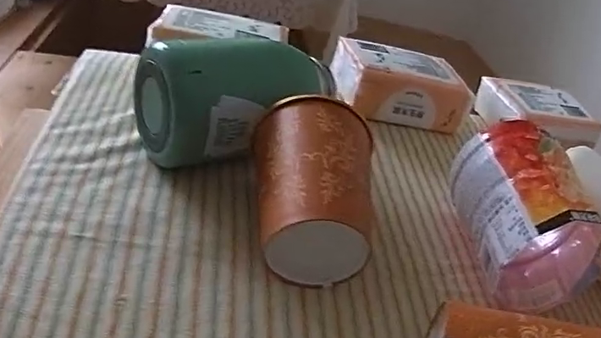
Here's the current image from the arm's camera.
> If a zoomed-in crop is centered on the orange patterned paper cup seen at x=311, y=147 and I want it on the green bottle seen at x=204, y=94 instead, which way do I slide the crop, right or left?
Left.
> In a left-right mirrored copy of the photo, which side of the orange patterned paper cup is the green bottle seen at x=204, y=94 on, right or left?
Right.
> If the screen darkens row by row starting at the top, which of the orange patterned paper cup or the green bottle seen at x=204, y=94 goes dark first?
The green bottle.
